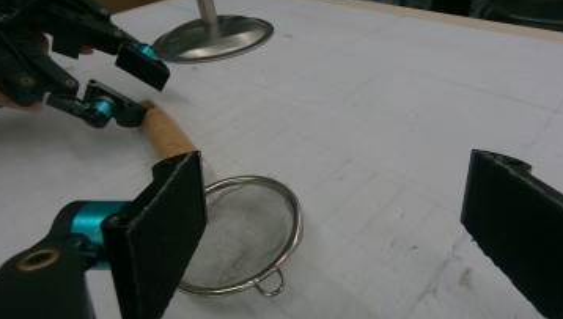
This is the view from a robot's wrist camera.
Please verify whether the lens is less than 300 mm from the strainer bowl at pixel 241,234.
Yes.

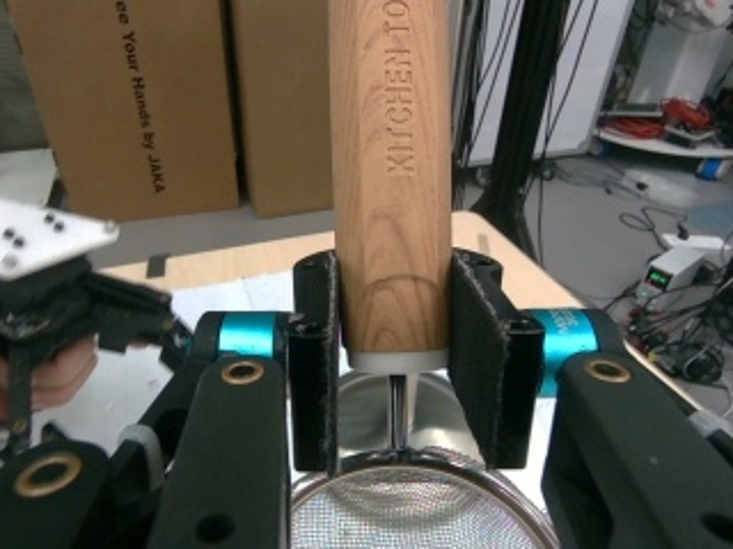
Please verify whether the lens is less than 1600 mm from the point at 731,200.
No.

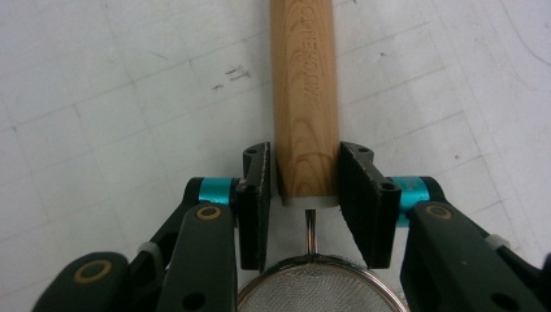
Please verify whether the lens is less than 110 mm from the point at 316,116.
Yes.

